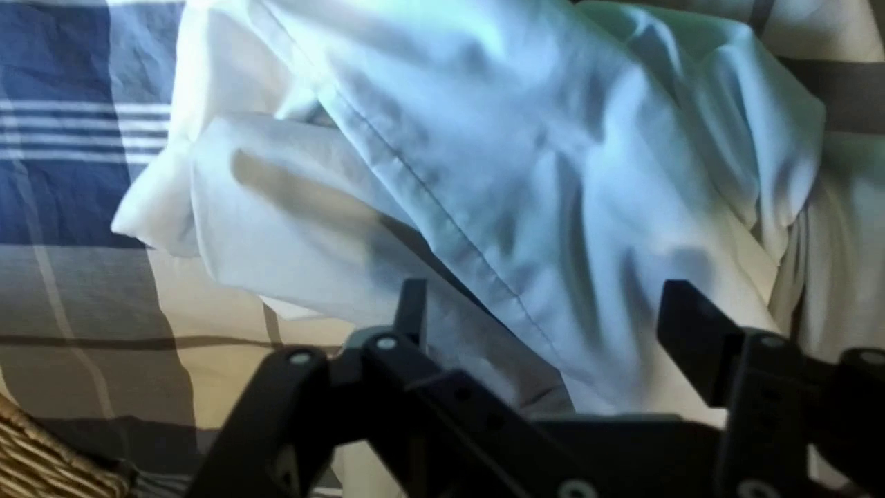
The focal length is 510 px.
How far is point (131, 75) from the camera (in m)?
0.313
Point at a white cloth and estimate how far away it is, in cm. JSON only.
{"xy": [585, 137], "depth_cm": 22.2}
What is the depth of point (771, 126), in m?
0.218
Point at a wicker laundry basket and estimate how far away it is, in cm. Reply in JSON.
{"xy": [44, 471], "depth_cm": 41.9}
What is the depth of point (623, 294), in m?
0.237
